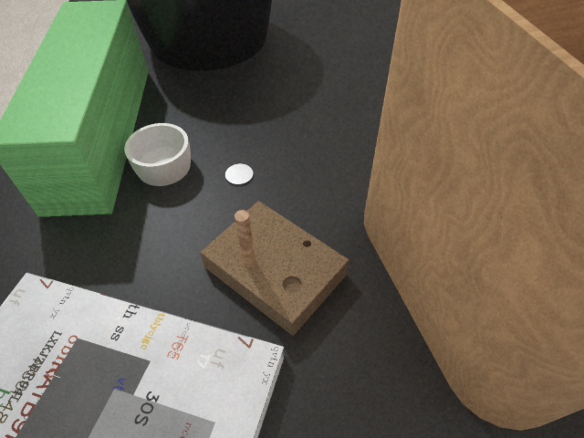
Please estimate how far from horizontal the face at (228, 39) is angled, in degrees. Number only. 80
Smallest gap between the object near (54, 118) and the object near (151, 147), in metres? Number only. 0.009
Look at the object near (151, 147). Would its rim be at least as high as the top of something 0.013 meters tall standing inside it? Yes.
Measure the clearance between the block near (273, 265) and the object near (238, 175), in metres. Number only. 0.039
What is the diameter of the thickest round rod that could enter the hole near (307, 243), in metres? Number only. 0.006
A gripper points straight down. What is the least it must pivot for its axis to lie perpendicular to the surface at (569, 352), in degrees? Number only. 90
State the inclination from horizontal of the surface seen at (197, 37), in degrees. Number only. 81
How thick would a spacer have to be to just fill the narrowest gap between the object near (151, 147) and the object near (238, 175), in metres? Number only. 0.033
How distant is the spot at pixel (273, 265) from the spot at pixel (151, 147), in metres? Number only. 0.183
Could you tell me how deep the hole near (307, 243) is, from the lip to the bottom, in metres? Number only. 0.006
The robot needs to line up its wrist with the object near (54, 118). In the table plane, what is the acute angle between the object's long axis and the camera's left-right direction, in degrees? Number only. 88
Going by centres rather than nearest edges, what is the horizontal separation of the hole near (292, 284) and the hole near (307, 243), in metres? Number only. 0.036
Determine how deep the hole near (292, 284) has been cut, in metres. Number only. 0.004
